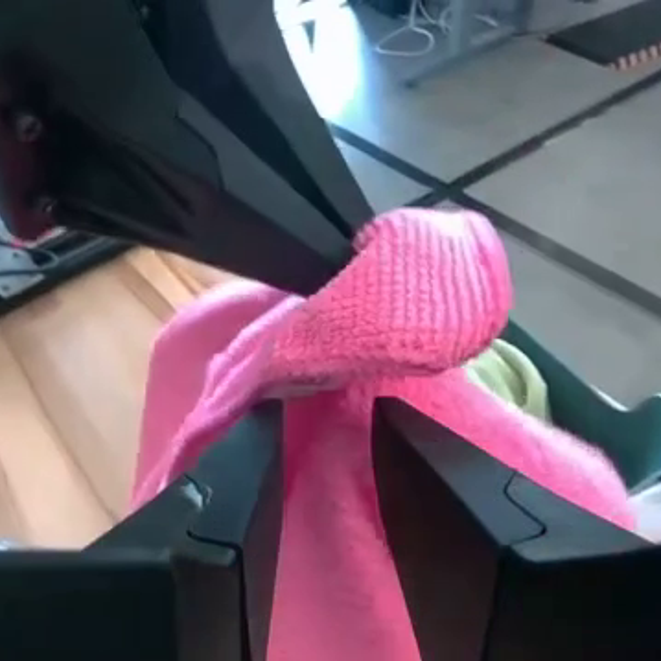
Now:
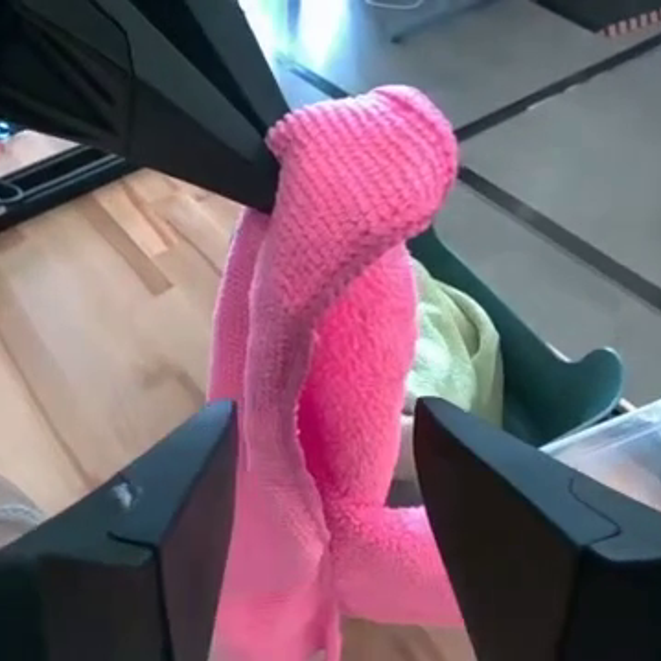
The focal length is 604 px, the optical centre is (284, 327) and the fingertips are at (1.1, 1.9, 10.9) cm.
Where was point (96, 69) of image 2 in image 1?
[183, 186]
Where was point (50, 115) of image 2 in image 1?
[124, 223]
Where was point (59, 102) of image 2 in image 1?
[136, 213]
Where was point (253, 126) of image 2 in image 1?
[338, 230]
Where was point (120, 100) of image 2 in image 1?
[202, 211]
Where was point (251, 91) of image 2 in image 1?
[334, 196]
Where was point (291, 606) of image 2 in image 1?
out of view
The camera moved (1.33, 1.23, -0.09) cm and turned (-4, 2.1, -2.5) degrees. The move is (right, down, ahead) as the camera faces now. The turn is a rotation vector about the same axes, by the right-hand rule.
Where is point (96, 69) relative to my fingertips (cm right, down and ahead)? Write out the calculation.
Same point in image 1: (183, 186)
Lens distortion: small
Without the rotation = (183, 186) rotated by (4, -2.1, 2.5) degrees = (165, 135)
Disparity in x = 165 − 96 = 69 px
Pixels from centre = 165 − 284 = -119 px
Depth = (focal length × move right − pixels from centre × move ahead) / disparity = (604 × 1.33 − (-119) × (-0.09)) / 69 = (803.32 − 10.71) / 69 = 792.61 / 69 = 11.5 cm
Right of the camera = (x − centre x) × depth / focal length = (96 − 284) × 11.5 / 604 = -3.6 cm
Down from the camera = (y − centre y) × depth / focal length = (69 − 327) × 11.5 / 604 = -4.9 cm
From the fingertips = (right, down, depth) − fingertips = (-3.6, -4.9, 11.5) − (1.1, 1.9, 10.9) = (-4.7, -6.8, 0.6) cm
Between the fingers? no
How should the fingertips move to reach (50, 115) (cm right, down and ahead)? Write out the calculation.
Same point in image 1: (124, 223)
Lens distortion: small
Without the rotation = (124, 223) rotated by (4, -2.1, 2.5) degrees = (103, 170)
Disparity in y = 170 − 115 = 55 px
Pixels from centre = 170 − 327 = -157 px
Depth = (focal length × move down − pixels from centre × move ahead) / disparity = (604 × 1.23 − (-157) × (-0.09)) / 55 = (742.92 − 14.13) / 55 = 728.79 / 55 = 13.3 cm
Right of the camera = (x − centre x) × depth / focal length = (50 − 284) × 13.3 / 604 = -5.2 cm
Down from the camera = (y − centre y) × depth / focal length = (115 − 327) × 13.3 / 604 = -4.7 cm
From the fingertips = (right, down, depth) − fingertips = (-5.2, -4.7, 13.3) − (1.1, 1.9, 10.9) = (-6.3, -6.6, 2.4) cm
Between the fingers? no
